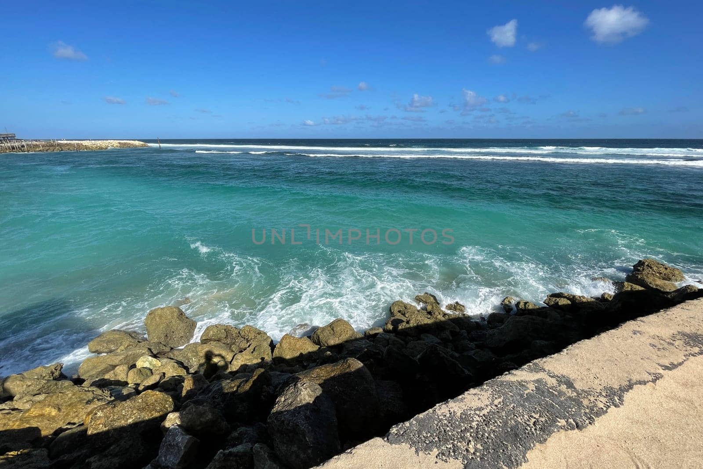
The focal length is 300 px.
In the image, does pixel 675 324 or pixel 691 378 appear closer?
pixel 691 378

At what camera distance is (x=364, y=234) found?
616 inches

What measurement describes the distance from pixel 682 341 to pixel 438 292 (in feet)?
20.5

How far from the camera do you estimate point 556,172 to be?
32.5m

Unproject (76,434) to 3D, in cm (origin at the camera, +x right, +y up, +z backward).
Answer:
(-400, -291, -435)

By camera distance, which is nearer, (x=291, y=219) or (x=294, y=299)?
(x=294, y=299)

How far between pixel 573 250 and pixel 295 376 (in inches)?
545

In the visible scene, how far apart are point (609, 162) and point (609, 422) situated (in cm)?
4889

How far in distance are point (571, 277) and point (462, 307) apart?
16.1 ft

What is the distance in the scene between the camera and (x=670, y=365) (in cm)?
380

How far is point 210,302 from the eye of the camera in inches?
383

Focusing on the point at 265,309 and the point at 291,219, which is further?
the point at 291,219

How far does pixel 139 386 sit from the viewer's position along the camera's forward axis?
6.10 meters

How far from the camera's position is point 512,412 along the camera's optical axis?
3154 millimetres

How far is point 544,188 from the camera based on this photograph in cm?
2489

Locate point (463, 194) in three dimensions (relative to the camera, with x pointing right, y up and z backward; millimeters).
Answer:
(8870, 3194, -23625)

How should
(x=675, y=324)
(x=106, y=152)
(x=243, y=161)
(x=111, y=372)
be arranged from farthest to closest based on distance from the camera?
1. (x=106, y=152)
2. (x=243, y=161)
3. (x=111, y=372)
4. (x=675, y=324)

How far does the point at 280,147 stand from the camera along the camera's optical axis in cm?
7869

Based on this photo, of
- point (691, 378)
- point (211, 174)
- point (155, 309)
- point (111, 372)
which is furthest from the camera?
point (211, 174)

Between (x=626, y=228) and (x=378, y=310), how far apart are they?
1529 cm

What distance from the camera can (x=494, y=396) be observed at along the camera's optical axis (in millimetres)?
3359

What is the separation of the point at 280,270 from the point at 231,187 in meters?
17.9

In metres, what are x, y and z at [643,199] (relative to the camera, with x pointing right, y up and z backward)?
(20.48, 2.43, -20.94)
